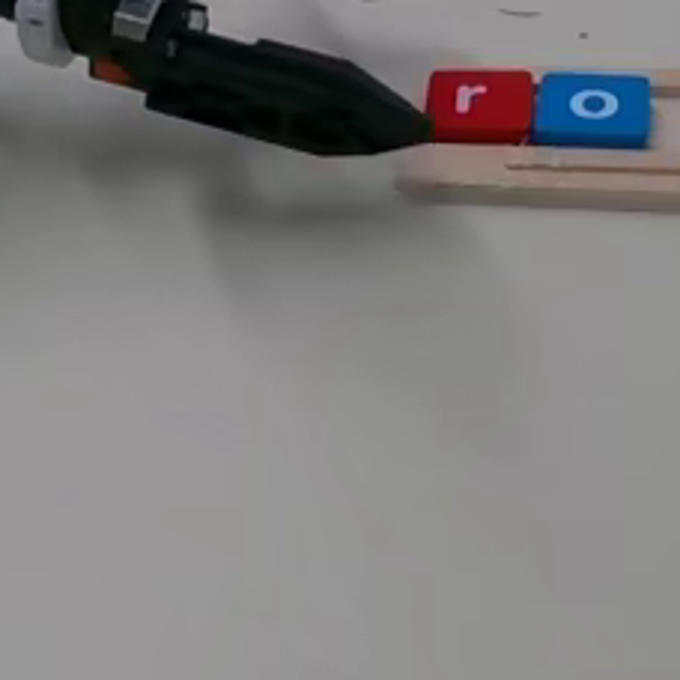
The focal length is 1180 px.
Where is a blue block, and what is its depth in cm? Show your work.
Location: (586, 108)
Endpoints: (539, 107), (652, 112)
Span in the image = sqrt((652 - 539)**2 + (112 - 107)**2) = 113 px
Physical span ~ 3.1 cm
Distance from the camera = focal length * physical span / span in the image = 1180 * 3.1 / 113 = 32.4 cm
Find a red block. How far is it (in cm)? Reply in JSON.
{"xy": [478, 108], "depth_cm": 33.7}
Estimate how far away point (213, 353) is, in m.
0.294
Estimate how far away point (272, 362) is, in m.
0.290
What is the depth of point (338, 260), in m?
0.313
